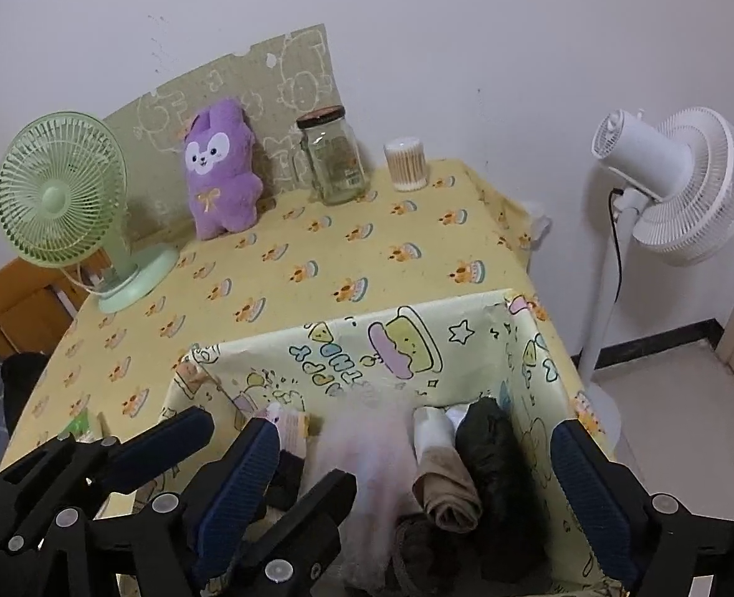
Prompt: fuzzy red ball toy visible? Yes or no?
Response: no

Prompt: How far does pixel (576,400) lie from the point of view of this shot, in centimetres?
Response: 13 cm

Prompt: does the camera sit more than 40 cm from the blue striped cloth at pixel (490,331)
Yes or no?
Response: blue striped cloth not visible

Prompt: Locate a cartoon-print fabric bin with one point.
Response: (356,349)

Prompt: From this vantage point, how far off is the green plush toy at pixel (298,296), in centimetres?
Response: can't see any green plush toy

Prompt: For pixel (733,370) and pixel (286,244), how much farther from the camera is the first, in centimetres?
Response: 30 cm

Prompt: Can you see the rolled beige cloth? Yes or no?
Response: yes

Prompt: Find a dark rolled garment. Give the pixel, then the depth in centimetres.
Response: (497,465), 16 cm

